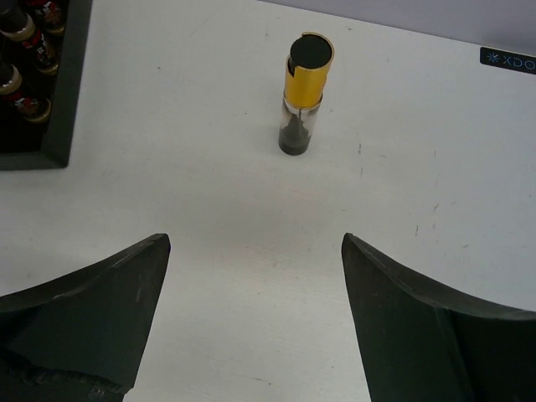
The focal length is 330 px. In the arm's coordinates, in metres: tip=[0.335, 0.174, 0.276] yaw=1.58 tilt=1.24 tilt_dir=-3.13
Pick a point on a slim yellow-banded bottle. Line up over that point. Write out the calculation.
Slim yellow-banded bottle: pixel (310, 59)
Where the gripper would land: (263, 295)
Error right in the picture ≈ 0.043 m
Error up in the picture ≈ 0.188 m
Picture right, in the arm's axes = (cos(yaw), sin(yaw)) = (cos(1.58), sin(1.58)) = (-0.009, 1.000)
Picture up, in the arm's axes = (-sin(yaw), cos(yaw)) = (-1.000, -0.009)
Move = error right · picture right + error up · picture up = 0.043 · (-0.009, 1.000) + 0.188 · (-1.000, -0.009) = (-0.188, 0.041) m
New position = tip + move = (0.335, 0.174) + (-0.188, 0.041) = (0.147, 0.215) m
Length of the move = √((-0.188)² + 0.041²) = 0.192 m
Lined up before the move (within 0.02 m)? 0.192 ≥ 0.02, so no
